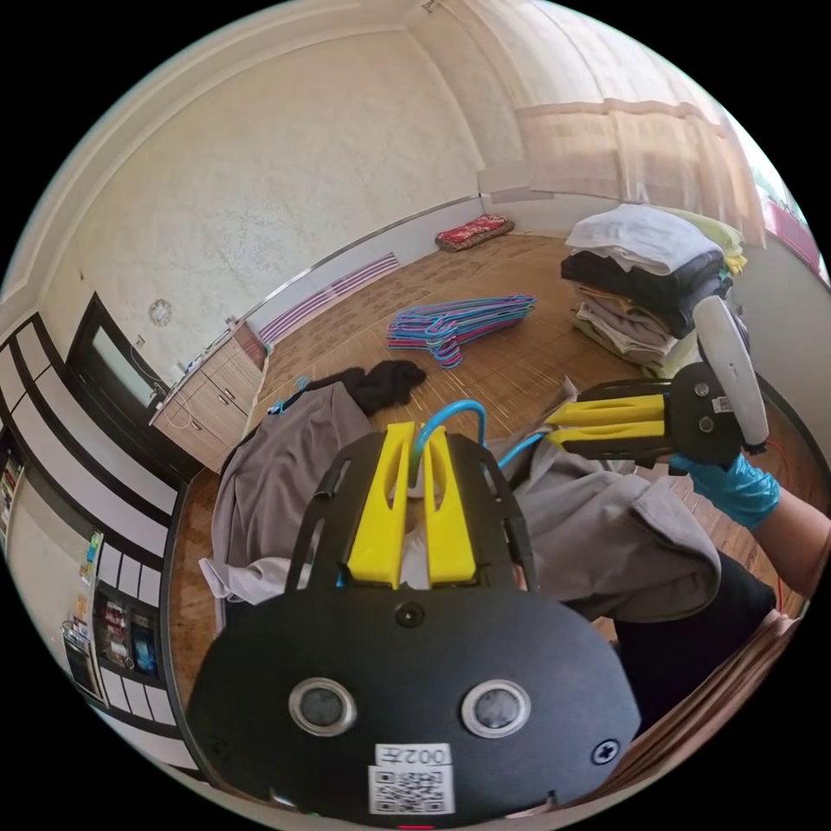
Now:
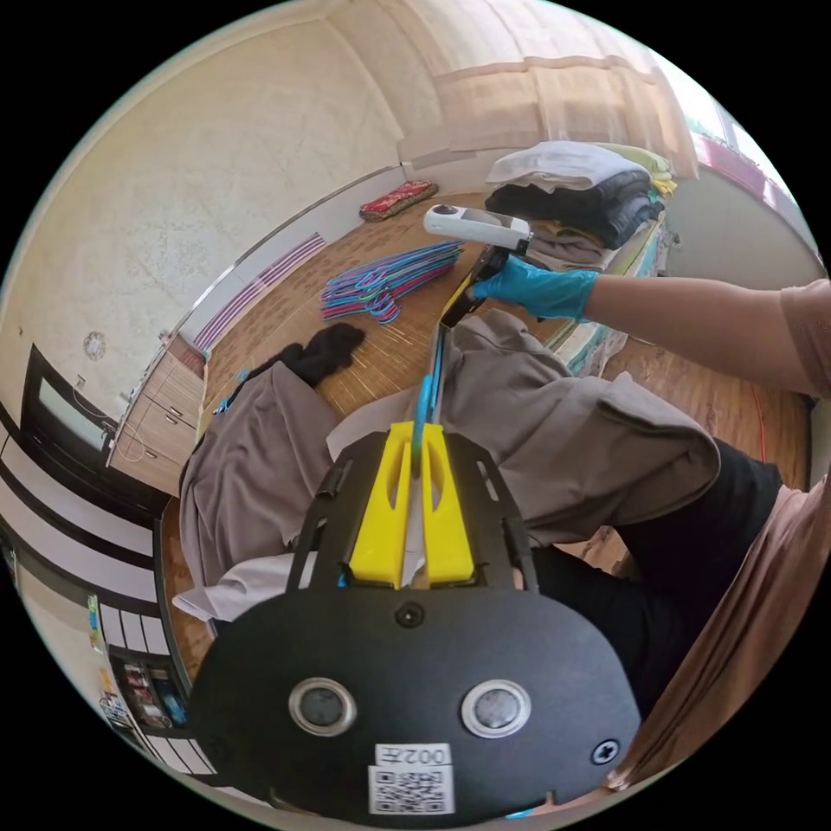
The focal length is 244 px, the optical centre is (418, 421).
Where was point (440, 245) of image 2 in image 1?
[511, 299]
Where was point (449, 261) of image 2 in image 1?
[518, 315]
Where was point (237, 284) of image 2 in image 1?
[309, 288]
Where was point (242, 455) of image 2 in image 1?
[290, 463]
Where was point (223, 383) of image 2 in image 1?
[282, 382]
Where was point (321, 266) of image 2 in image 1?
[392, 288]
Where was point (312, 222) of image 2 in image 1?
[388, 242]
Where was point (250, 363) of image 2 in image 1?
[311, 371]
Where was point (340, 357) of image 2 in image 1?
[399, 393]
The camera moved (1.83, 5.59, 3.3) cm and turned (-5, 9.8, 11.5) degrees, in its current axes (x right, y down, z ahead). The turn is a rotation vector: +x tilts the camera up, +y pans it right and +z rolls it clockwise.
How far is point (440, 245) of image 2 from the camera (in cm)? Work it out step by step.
In image 1: (511, 299)
Lens distortion: too large to triangulate
Depth ≈ 56.0 cm
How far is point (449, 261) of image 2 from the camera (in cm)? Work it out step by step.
In image 1: (518, 315)
Lens distortion: too large to triangulate
Depth ≈ 61.1 cm
